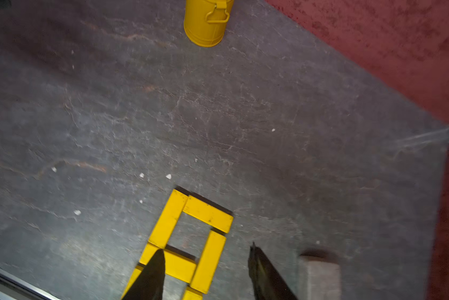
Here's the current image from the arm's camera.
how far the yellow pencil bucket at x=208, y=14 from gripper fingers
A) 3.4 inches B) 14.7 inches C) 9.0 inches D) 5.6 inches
B)
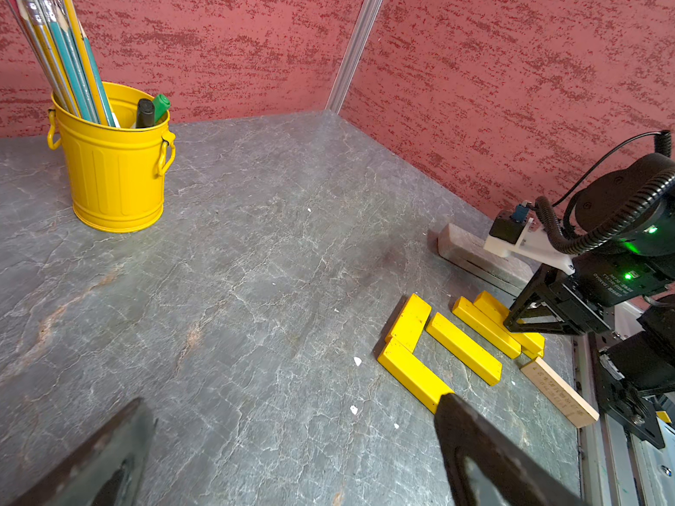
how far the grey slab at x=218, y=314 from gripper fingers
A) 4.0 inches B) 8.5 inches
B)
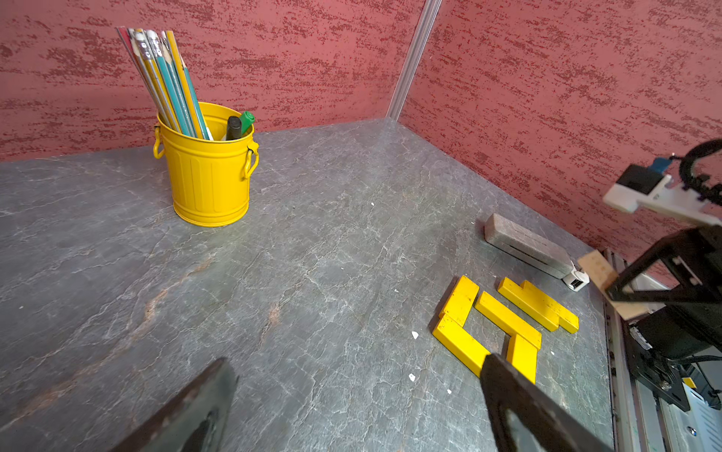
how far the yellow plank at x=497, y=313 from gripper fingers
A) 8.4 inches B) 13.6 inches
B)
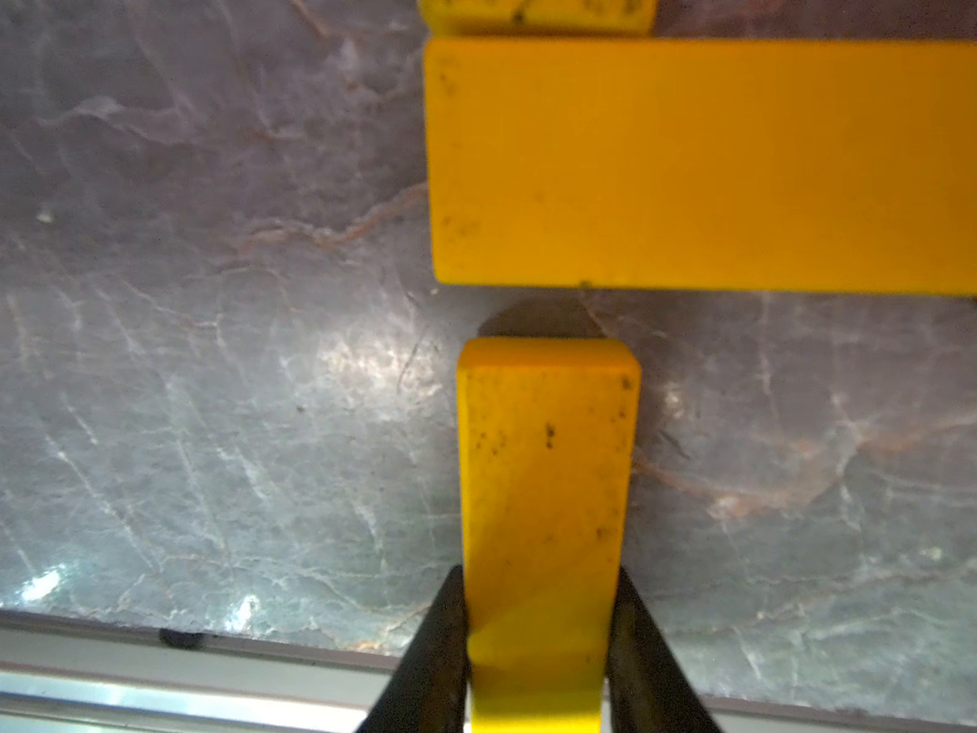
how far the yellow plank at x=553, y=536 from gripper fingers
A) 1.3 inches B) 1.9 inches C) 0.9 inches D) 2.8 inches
A)
